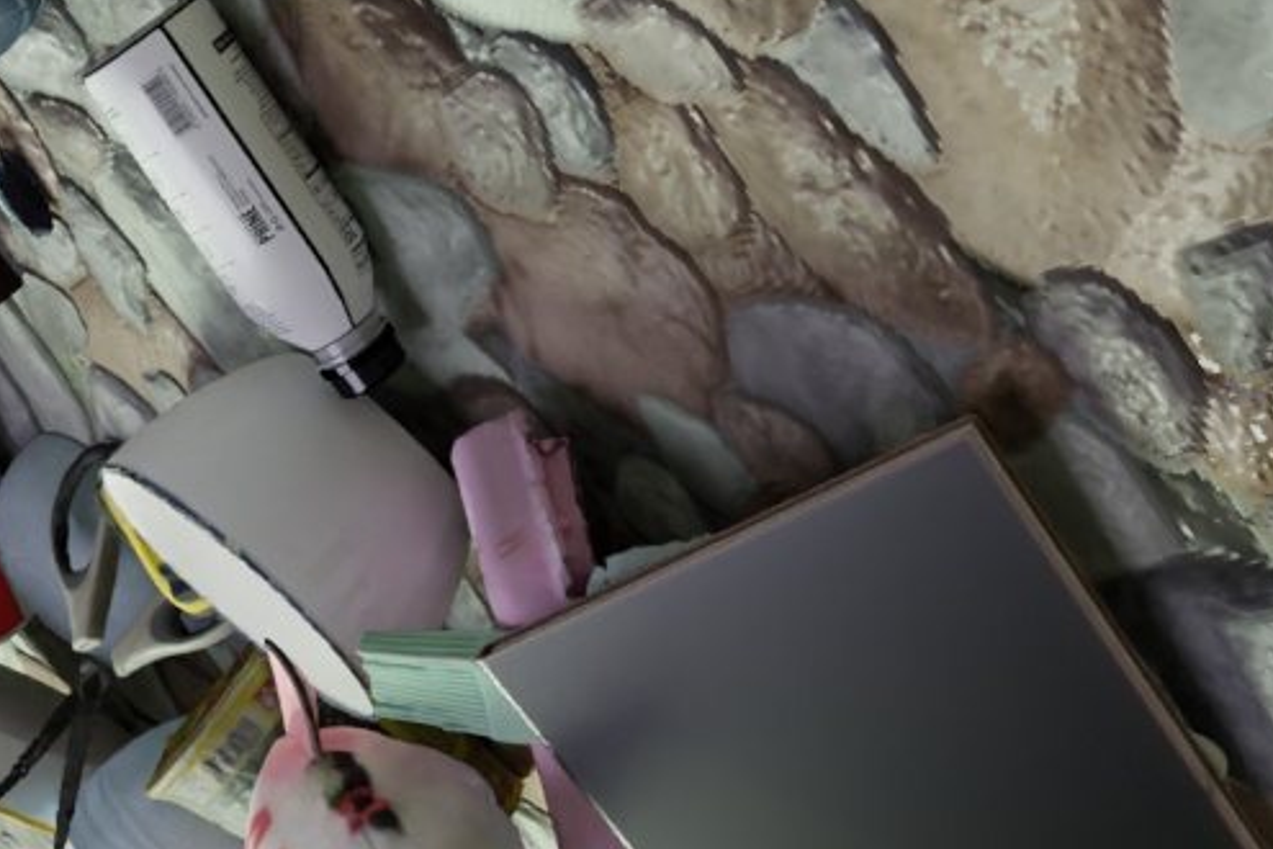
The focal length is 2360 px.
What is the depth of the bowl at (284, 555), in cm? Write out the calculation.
Edges: (176, 403), (437, 629)
Real size across the view ≈ 10.5 cm
Size in pixels = √((437 − 176)² + (629 − 403)²) = 345 px
Distance = focal length × real size ÷ size in pixels = 2360 × 10.5 ÷ 345 = 71.8 cm
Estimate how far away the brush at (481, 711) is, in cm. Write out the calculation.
Edges: (359, 645), (1225, 771)
Real size across the view ≈ 22.0 cm
Size in pixels = √((1225 − 359)² + (771 − 645)²) = 875 px
Distance = focal length × real size ÷ size in pixels = 2360 × 22.0 ÷ 875 = 59.3 cm
